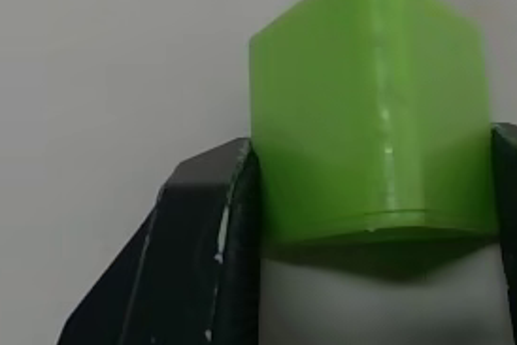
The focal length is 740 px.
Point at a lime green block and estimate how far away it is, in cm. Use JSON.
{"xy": [372, 117], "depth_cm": 7.8}
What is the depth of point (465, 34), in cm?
9.5
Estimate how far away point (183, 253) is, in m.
0.070
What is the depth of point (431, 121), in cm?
8.1
